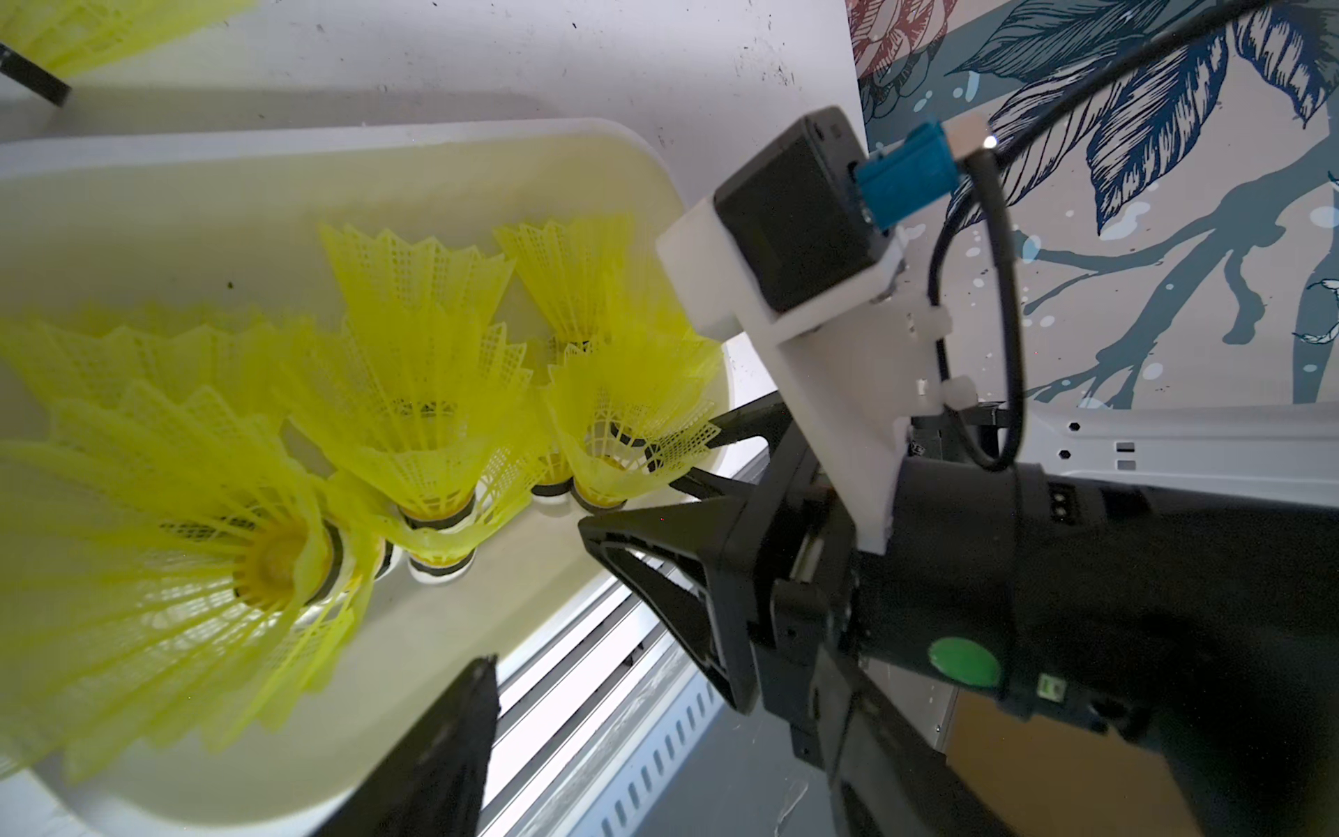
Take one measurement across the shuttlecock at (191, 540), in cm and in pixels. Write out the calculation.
True span ≈ 7.4 cm
Endpoints: (191, 394), (191, 729)
Span in the image = 729 - 394 = 335 px
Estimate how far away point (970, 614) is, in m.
0.116
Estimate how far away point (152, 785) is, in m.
0.101
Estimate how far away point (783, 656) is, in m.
0.122
